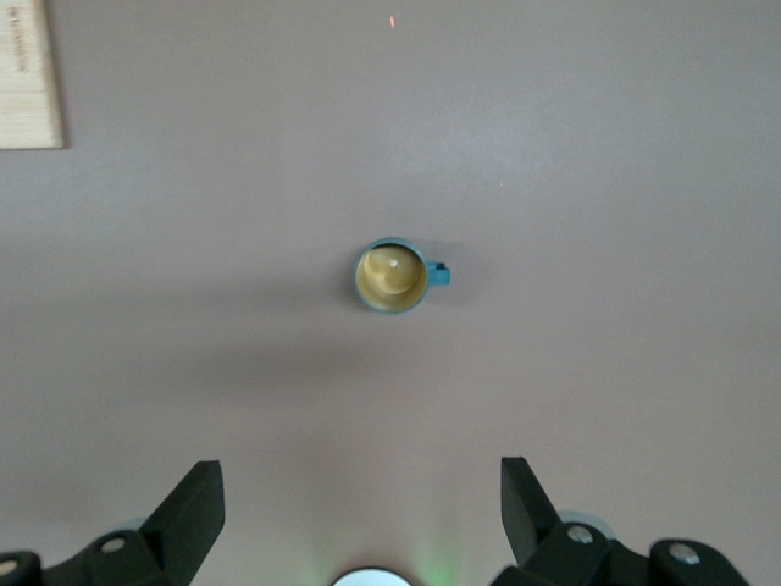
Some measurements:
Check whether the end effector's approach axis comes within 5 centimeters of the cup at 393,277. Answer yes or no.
Yes
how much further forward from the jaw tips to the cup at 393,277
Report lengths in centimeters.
44.7
